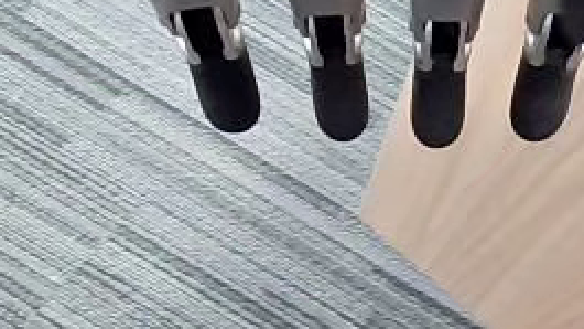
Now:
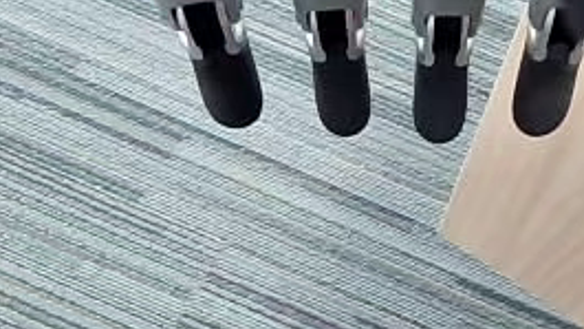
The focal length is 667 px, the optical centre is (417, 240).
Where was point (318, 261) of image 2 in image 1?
[235, 230]
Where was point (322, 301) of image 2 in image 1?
[233, 269]
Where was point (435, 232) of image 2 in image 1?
[358, 220]
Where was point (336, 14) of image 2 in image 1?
on the gripper
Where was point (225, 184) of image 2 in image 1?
[155, 143]
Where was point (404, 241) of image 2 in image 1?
[327, 224]
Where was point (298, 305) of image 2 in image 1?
[208, 270]
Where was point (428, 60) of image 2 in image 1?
on the gripper
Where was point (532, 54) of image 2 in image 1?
on the gripper
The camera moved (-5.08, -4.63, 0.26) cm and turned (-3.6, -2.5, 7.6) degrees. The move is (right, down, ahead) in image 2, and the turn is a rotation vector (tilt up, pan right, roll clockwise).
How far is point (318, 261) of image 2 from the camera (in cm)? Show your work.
In image 1: (235, 230)
Lens distortion: small
Without the rotation = (235, 230) rotated by (3.6, 2.5, -7.6) degrees = (263, 211)
Disparity in x = 263 - 318 = -55 px
Pixels from centre = 263 - 417 = -154 px
Depth = (focal length * move right - pixels from centre * move ahead) / disparity = (667 * (-5.08) - (-154) * 0.26) / (-55) = (-3388.36 - (-40.04)) / (-55) = -3348.32 / (-55) = 60.9 cm
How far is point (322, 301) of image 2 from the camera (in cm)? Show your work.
In image 1: (233, 269)
Lens distortion: small
Without the rotation = (233, 269) rotated by (3.6, 2.5, -7.6) degrees = (267, 249)
Disparity in x = 267 - 322 = -55 px
Pixels from centre = 267 - 417 = -150 px
Depth = (focal length * move right - pixels from centre * move ahead) / disparity = (667 * (-5.08) - (-150) * 0.26) / (-55) = (-3388.36 - (-39)) / (-55) = -3349.36 / (-55) = 60.9 cm
